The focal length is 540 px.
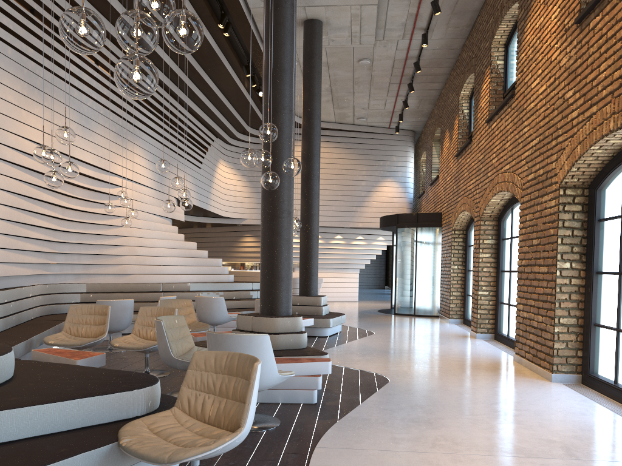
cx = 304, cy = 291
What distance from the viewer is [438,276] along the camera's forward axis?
14.2 m

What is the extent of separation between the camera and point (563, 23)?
19.6 feet

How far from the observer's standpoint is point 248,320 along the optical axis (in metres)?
6.01

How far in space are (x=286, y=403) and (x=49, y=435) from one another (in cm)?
252

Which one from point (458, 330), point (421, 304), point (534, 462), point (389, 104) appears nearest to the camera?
point (534, 462)

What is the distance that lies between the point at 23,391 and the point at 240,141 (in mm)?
15730

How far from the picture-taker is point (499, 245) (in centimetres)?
962

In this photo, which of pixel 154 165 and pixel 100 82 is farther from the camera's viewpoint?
pixel 154 165

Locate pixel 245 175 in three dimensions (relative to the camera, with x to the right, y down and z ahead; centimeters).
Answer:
(-201, -388, 1801)

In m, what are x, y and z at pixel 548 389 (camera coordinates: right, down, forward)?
(2.61, 1.05, 5.73)

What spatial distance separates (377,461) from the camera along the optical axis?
349cm

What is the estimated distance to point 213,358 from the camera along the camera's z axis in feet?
10.3

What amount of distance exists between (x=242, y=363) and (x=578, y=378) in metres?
4.64

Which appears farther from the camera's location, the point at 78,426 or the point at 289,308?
the point at 289,308

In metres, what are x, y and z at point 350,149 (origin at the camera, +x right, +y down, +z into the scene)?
(1.56, -4.87, 18.43)

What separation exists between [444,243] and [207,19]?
7.51 m

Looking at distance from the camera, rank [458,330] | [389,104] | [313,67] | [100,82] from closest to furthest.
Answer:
1. [100,82]
2. [313,67]
3. [458,330]
4. [389,104]

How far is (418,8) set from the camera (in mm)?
9970

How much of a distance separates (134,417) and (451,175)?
1141 cm

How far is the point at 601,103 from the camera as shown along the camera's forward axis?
4998mm

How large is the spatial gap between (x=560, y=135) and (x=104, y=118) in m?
7.09

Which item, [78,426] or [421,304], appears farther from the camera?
[421,304]

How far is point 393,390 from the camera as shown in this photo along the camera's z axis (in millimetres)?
5550
